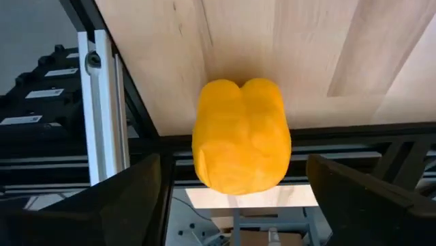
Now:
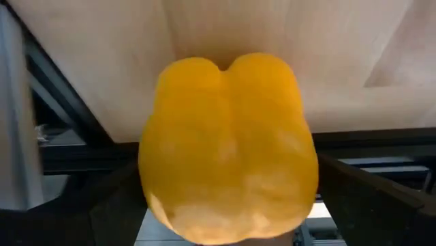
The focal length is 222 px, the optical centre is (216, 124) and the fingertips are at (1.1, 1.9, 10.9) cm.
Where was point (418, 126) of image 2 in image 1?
[368, 124]
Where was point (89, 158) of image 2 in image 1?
[143, 147]
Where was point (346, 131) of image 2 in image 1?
[318, 127]
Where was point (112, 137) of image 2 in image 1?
[158, 132]
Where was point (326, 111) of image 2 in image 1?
[302, 112]
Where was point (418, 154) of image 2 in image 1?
[369, 142]
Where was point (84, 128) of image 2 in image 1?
[141, 126]
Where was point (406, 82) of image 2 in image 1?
[352, 94]
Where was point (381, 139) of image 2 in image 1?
[344, 133]
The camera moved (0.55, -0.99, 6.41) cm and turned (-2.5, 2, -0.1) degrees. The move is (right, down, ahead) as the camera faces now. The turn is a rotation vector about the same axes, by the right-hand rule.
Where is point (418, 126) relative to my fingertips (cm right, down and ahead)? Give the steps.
Same point in image 1: (368, 124)
Lens distortion: small
Corrected for the turn = (368, 124) rotated by (2.5, -2, 0.1) degrees = (357, 115)
Parallax in x = 357 - 418 = -61 px
Pixels from centre = 357 - 216 = 141 px
Depth = (focal length * move right - pixels from centre * move ahead) / parallax = (222 * 0.55 - 141 * 6.41) / (-61) = (122.1 - 903.81) / (-61) = -781.71 / (-61) = 12.8 cm
Right of the camera: about 11.8 cm
Down from the camera: about 0.1 cm
Offset = (right, down, depth) - fingertips = (11.8, 0.1, 12.8) - (1.1, 1.9, 10.9) = (10.7, -1.8, 1.9) cm
Between the fingers? no
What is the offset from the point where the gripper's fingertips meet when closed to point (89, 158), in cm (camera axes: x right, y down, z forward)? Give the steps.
Same point in image 1: (143, 147)
Lens distortion: small
Corrected for the turn = (143, 147) rotated by (2.5, -2, 0.1) degrees = (135, 137)
Parallax in x = 135 - 89 = 46 px
Pixels from centre = 135 - 216 = -81 px
Depth = (focal length * move right - pixels from centre * move ahead) / parallax = (222 * 0.55 - (-81) * 6.41) / 46 = (122.1 - (-519.21)) / 46 = 641.31 / 46 = 13.9 cm
Right of the camera = (x - centre x) * depth / focal length = (89 - 216) * 13.9 / 222 = -8.0 cm
Down from the camera = (y - centre y) * depth / focal length = (158 - 124) * 13.9 / 222 = 2.1 cm
Offset = (right, down, depth) - fingertips = (-8.0, 2.1, 13.9) - (1.1, 1.9, 10.9) = (-9.1, 0.2, 3.0) cm
Between the fingers? no
